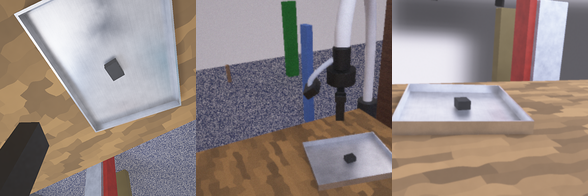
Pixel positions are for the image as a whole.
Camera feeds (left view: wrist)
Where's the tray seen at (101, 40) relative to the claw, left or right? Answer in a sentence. Aligning the TCP with the tray seen at (101, 40) requires a shift to the left.
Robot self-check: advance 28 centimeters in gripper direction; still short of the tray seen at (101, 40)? No
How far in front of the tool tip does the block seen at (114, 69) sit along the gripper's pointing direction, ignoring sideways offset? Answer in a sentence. The gripper's remaining advance to be level with the block seen at (114, 69) is 169 millimeters.
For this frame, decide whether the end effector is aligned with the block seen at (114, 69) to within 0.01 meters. No
